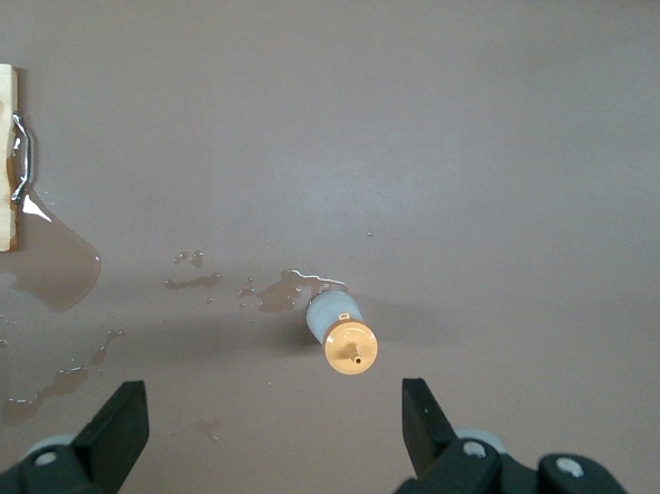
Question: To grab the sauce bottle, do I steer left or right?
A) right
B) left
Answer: A

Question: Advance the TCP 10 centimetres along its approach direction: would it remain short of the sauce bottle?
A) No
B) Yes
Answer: B

